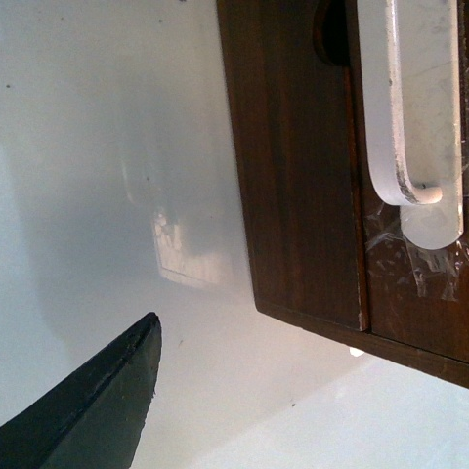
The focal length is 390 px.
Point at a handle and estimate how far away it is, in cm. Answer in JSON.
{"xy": [407, 36], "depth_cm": 16.0}
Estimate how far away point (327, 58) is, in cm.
20.2
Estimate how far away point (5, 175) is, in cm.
20.2
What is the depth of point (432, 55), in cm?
15.4
